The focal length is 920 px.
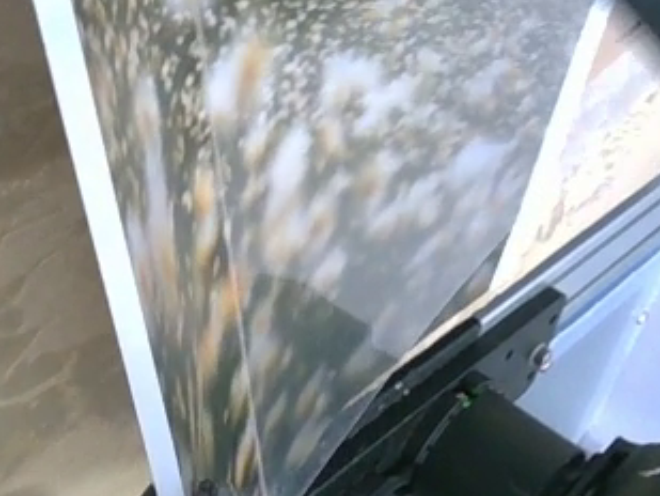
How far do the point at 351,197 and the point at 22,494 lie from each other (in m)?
0.118

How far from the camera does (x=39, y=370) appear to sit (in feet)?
0.654

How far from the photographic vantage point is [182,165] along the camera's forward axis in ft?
0.621

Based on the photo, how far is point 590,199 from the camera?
1.467 feet

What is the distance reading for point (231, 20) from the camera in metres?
0.188

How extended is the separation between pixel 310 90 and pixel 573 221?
252 millimetres

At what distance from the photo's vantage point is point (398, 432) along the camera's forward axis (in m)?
0.389

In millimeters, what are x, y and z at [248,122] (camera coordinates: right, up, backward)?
(-19, 27, -207)

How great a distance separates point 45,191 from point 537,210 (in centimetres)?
25.9

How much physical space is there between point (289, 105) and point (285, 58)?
0.49 inches

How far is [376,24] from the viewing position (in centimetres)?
23.6

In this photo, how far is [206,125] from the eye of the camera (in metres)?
0.193

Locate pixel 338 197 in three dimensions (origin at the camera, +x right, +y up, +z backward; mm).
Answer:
(2, 13, -255)

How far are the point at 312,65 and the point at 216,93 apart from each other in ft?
0.113

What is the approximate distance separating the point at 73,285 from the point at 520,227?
0.231 m

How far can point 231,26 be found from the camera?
189mm

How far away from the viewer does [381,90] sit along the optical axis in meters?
0.253

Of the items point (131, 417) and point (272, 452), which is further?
point (272, 452)

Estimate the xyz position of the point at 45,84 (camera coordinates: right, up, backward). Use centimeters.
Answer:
(-5.1, 2.9, -16.4)
